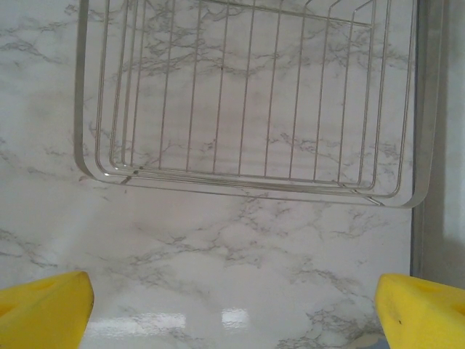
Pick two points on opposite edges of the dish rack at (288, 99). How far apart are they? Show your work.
Real size ≈ 46.0 cm
Opposite edges: (76, 88), (436, 104)
Size in pixels = sqrt((436 - 76)^2 + (104 - 88)^2) = 360 px
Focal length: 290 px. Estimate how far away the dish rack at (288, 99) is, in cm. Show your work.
Distance from the camera = focal length * real size / size in pixels = 290 * 46.0 / 360 = 37.1 cm
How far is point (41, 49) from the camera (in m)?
0.322
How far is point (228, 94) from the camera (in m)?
0.349
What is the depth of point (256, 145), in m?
0.354
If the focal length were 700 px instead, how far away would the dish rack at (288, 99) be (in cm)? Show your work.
Distance from the camera = focal length * real size / size in pixels = 700 * 46.0 / 360 = 89.4 cm
